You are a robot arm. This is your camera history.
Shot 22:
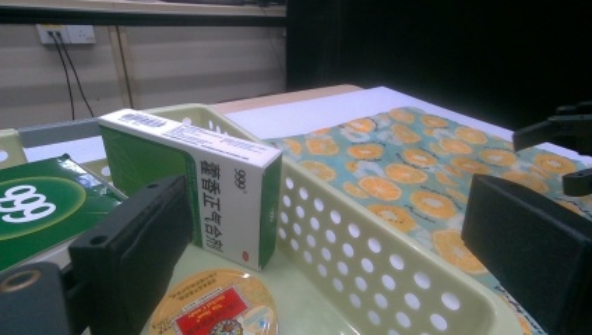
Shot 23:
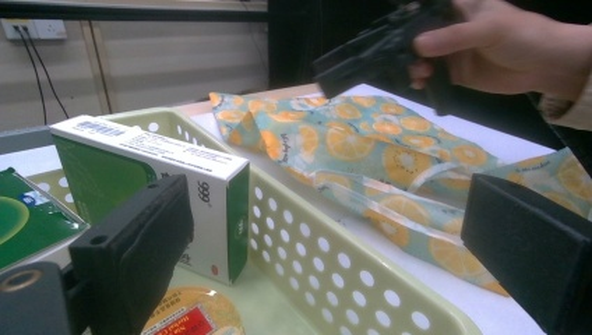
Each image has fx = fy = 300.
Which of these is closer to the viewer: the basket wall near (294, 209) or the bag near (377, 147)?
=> basket wall
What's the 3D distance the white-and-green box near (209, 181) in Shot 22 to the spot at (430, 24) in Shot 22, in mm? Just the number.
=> 1035
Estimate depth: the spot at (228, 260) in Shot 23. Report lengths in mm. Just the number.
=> 204
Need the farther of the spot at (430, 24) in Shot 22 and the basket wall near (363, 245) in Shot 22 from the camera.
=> spot at (430, 24) in Shot 22
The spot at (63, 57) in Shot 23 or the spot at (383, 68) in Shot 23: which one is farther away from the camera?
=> spot at (63, 57) in Shot 23
